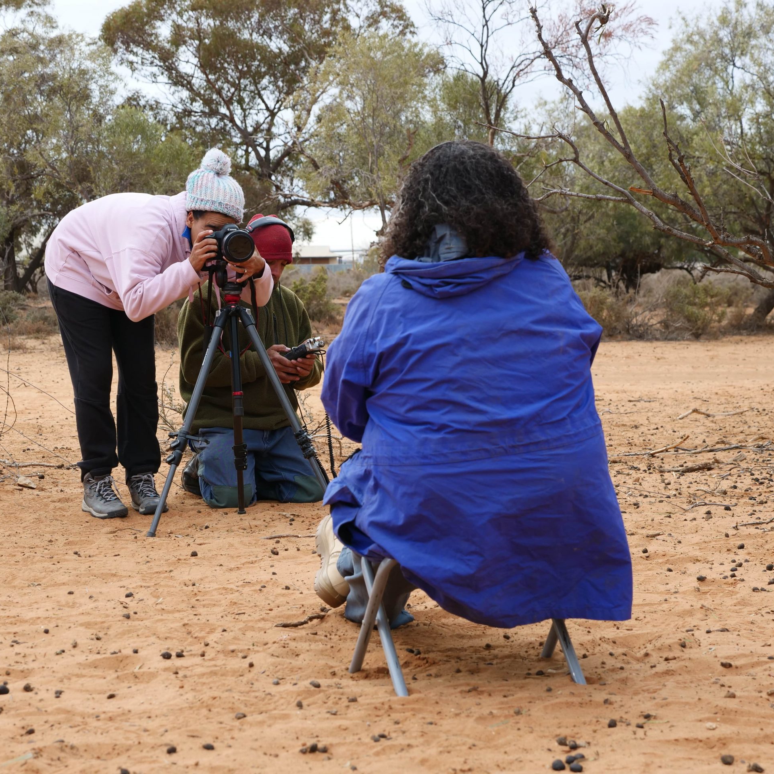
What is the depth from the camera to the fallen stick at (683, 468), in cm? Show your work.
Opposite edges: (659, 471), (715, 463)
True size across the line of sight ≈ 30.6 cm
Size in the image = √((715 − 659)² + (471 − 463)²) = 57 px
Focal length ≈ 950 px
Depth = focal length × true size / size in the image = 950 × 30.6 / 57 = 510.0 cm
